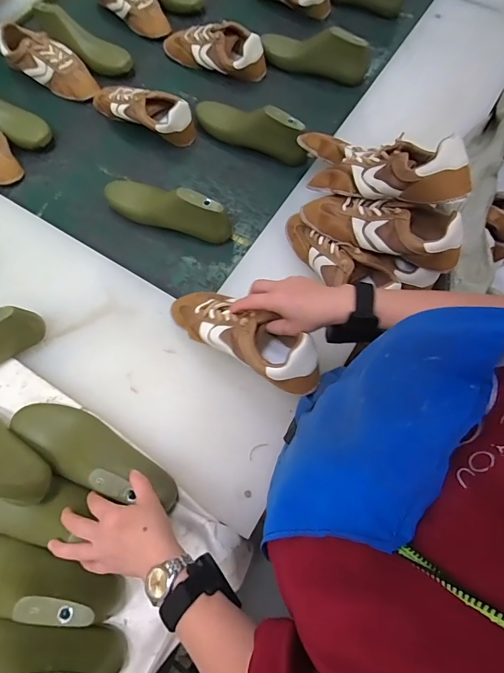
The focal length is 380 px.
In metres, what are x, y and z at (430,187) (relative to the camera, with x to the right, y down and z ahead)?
(0.248, -0.206, 0.531)

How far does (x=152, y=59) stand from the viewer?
3.105 feet

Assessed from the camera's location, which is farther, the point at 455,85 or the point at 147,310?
the point at 455,85

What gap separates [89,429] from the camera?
1.835ft

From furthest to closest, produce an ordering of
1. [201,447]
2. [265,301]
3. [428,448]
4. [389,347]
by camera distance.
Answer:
1. [201,447]
2. [265,301]
3. [389,347]
4. [428,448]

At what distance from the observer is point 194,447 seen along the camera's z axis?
1.850ft

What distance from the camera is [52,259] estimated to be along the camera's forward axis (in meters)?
0.679

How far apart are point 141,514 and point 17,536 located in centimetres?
20.4

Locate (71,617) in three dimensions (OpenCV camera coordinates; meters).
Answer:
(-0.200, 0.312, 0.426)

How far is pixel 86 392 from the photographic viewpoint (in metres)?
0.592

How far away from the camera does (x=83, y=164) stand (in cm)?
82.7

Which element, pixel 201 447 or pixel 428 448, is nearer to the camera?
pixel 428 448

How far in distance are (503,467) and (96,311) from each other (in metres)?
0.606

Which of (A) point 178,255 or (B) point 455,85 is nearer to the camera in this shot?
(A) point 178,255

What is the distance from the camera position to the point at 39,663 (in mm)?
419

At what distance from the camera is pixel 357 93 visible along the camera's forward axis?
0.899m

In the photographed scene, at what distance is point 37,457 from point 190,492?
0.210 m

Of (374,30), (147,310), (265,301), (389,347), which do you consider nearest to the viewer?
(389,347)

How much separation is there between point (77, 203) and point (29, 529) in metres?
0.600

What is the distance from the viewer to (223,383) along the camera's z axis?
0.605 m

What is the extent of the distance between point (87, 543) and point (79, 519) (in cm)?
2.8

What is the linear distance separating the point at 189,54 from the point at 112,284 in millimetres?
628

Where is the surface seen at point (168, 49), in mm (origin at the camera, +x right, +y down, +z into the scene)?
(-202, -696, 930)
